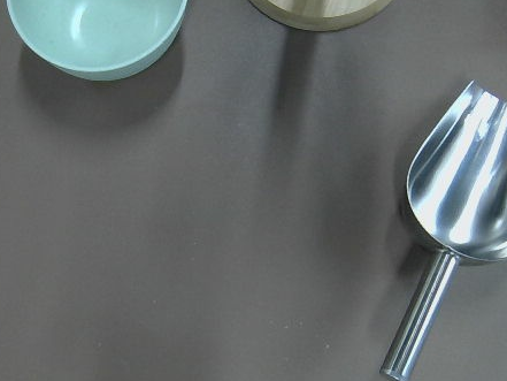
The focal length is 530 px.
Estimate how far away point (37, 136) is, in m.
0.432
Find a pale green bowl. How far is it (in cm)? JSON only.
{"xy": [94, 32], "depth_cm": 43.3}
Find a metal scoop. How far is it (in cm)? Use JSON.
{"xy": [477, 185], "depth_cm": 38.4}
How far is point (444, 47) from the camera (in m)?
0.423
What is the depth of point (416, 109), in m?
0.418
